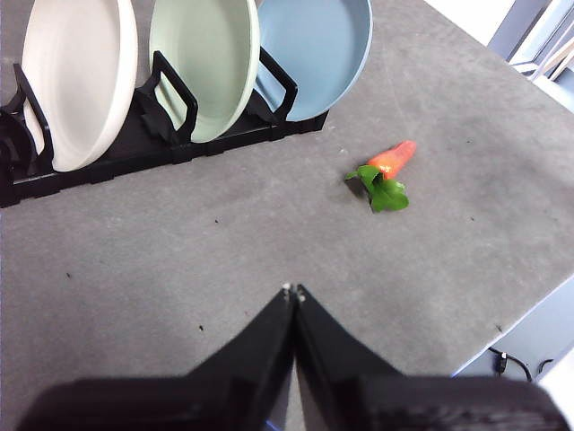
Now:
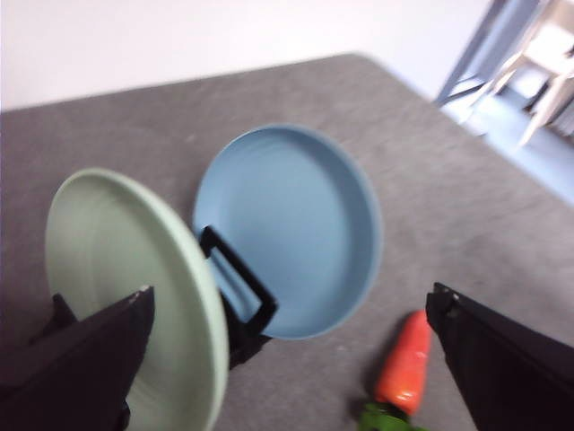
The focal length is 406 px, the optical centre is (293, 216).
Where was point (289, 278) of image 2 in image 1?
[308, 78]
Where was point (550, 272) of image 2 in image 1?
[537, 150]
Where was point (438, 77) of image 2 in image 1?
[478, 30]
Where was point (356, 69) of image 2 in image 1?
out of view
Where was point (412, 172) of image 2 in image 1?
[428, 69]
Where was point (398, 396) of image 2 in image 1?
on the gripper
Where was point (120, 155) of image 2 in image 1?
hidden
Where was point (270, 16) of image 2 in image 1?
out of view
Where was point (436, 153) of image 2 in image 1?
[454, 61]
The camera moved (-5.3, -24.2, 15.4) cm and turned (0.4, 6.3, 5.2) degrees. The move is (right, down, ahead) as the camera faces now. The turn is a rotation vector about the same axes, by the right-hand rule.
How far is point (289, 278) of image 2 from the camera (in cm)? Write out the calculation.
Match in image 1: (308, 78)
Lens distortion: small
With the camera's turn undone = (308, 78) rotated by (-0.4, -6.3, -5.2) degrees = (251, 82)
Disparity in y = 82 - 278 = -196 px
Pixels from centre = 82 - 216 = -134 px
Depth = (focal length × move down - pixels from centre × move ahead) / disparity = (406 × (-24.2) - (-134) × 15.4) / (-196) = (-9825.2 - (-2063.6)) / (-196) = -7761.6 / (-196) = 39.6 cm
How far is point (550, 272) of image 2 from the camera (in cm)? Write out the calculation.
Match in image 1: (537, 150)
Lens distortion: small
With the camera's turn undone = (537, 150) rotated by (-0.4, -6.3, -5.2) degrees = (473, 138)
Disparity in y = 138 - 272 = -134 px
Pixels from centre = 138 - 216 = -78 px
Depth = (focal length × move down - pixels from centre × move ahead) / disparity = (406 × (-24.2) - (-78) × 15.4) / (-134) = (-9825.2 - (-1201.2)) / (-134) = -8624 / (-134) = 64.4 cm
